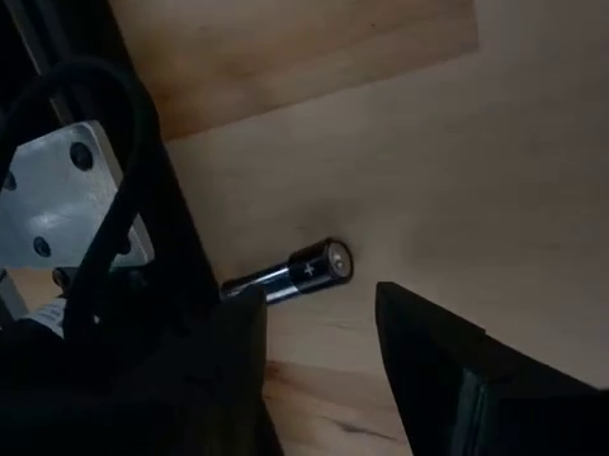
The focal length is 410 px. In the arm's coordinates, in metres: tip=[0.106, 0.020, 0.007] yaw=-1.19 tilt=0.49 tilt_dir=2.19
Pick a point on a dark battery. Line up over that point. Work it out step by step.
Dark battery: pixel (291, 274)
Going straight down, the gripper lands at: (332, 281)
Offset right in the image ≈ -0.012 m
Offset up in the image ≈ -0.001 m
Image right, in the arm's axes = (cos(yaw), sin(yaw)) = (cos(-1.19), sin(-1.19)) = (0.372, -0.928)
Image up, in the arm's axes = (-sin(yaw), cos(yaw)) = (0.928, 0.372)
Move = offset right × image right + offset up × image up = -0.012 × (0.372, -0.928) + (-0.001) × (0.928, 0.372) = (-0.005, 0.011) m
New position = tip + move = (0.106, 0.020) + (-0.005, 0.011) = (0.101, 0.031) m
Length of the move = √((-0.005)² + 0.011²) = 0.012 m
Lined up before the move (within 0.02 m)? 0.012 < 0.02, so yes
